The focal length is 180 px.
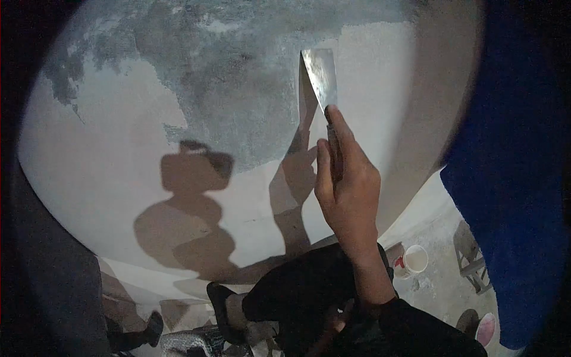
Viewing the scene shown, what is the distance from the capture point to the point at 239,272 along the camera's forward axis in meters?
0.526

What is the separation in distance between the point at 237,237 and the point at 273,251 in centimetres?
13.8

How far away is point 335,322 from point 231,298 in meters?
0.307

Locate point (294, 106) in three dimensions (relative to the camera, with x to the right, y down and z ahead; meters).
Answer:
(-0.001, -0.098, 0.210)

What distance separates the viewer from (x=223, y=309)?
0.440 m

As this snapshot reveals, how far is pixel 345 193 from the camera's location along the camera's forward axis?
172mm

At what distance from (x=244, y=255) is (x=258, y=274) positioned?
13.5 cm

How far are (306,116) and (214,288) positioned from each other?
0.620 metres

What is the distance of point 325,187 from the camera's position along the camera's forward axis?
188 mm

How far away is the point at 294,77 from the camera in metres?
0.182

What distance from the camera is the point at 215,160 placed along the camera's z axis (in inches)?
9.04

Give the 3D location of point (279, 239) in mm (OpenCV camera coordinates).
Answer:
(-41, 133, 443)

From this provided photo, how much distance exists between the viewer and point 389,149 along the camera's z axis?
13.20 inches

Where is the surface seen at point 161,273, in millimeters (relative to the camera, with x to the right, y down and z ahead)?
(-426, 277, 417)

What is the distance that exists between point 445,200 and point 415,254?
1.629ft

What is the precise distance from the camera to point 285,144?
0.815 ft

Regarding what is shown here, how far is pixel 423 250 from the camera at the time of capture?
2.836ft

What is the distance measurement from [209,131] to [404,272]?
1188 mm
